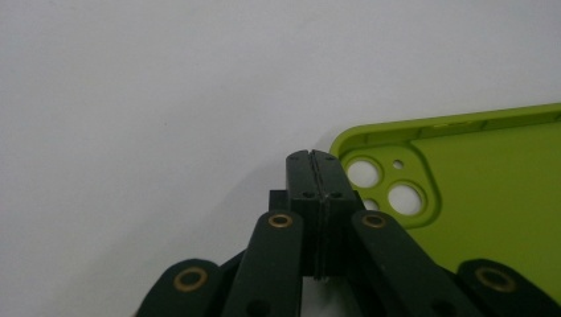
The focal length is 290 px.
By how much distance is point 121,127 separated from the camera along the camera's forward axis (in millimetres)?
133

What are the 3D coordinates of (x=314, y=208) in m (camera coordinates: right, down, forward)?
(0.008, 0.013, 0.072)

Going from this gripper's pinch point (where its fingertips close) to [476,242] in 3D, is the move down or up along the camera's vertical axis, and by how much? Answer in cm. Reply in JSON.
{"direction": "down", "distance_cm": 1.9}

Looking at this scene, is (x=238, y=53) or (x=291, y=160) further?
(x=238, y=53)

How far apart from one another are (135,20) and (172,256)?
0.474ft

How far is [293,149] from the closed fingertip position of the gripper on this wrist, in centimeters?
1.5

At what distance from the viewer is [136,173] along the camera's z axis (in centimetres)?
12.1

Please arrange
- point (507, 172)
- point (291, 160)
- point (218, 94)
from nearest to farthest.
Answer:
point (291, 160), point (507, 172), point (218, 94)

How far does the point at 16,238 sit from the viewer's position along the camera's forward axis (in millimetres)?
110

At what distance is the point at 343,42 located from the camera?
15.3 centimetres

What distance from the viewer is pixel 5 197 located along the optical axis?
118mm

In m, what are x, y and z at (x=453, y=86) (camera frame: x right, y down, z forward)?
(0.082, -0.034, 0.136)

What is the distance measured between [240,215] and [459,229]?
0.249 feet

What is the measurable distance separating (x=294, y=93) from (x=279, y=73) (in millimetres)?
15

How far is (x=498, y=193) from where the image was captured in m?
0.108

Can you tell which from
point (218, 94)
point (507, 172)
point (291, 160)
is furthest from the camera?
point (218, 94)

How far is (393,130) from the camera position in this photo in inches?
4.49

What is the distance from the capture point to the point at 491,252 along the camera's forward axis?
0.291 ft

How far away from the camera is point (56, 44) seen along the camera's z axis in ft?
0.536

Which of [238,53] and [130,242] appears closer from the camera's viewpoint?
[130,242]

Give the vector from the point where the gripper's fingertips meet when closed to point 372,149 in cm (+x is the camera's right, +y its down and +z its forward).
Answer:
(2.8, -1.1, 0.6)

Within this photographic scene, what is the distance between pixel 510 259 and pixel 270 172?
3.46 inches

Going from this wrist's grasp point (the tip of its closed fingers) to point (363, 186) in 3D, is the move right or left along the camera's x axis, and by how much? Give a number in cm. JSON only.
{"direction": "right", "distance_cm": 2.3}

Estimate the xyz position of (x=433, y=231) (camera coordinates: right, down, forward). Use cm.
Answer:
(4.8, 2.3, 9.1)

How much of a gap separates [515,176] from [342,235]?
0.284ft

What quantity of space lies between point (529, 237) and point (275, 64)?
128mm
